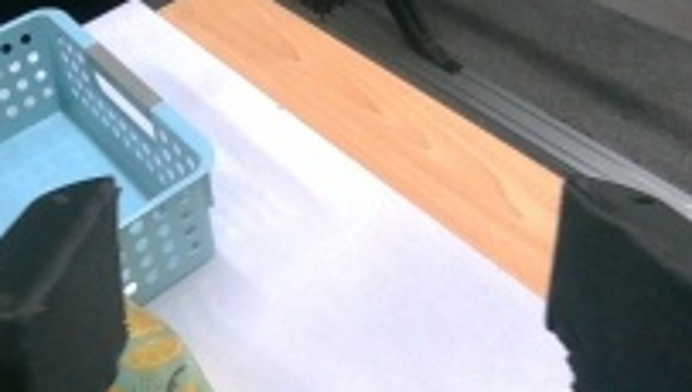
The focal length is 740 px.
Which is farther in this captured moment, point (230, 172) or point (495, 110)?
point (495, 110)

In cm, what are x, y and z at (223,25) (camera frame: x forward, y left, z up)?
(63.7, 10.8, 14.9)

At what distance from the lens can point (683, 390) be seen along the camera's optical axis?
0.256 ft

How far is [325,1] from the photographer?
166.3cm

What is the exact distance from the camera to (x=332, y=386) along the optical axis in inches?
15.36

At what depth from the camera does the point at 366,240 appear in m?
0.452

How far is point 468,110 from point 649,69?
37.3 centimetres

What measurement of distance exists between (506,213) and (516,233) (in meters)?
0.017

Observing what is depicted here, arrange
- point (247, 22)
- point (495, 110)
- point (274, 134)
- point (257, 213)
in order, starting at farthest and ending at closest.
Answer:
1. point (495, 110)
2. point (247, 22)
3. point (274, 134)
4. point (257, 213)

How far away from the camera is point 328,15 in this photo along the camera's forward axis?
1.653 m

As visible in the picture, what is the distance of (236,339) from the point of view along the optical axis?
0.408m

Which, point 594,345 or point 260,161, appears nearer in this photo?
point 594,345

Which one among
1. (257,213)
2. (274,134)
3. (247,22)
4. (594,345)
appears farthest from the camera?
(247,22)

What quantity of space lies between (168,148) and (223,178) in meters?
0.070

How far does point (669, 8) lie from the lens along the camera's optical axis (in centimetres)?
162.8

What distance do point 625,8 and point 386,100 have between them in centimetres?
124.4

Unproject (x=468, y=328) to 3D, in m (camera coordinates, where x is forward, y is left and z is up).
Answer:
(0.412, -0.065, -0.072)

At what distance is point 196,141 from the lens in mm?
399

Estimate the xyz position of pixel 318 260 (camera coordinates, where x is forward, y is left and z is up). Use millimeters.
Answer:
(443, 17, -38)

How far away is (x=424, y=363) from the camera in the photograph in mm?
399

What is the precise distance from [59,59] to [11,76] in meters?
0.035

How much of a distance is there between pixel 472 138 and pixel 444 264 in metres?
0.131

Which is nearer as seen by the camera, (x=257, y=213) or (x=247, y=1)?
(x=257, y=213)
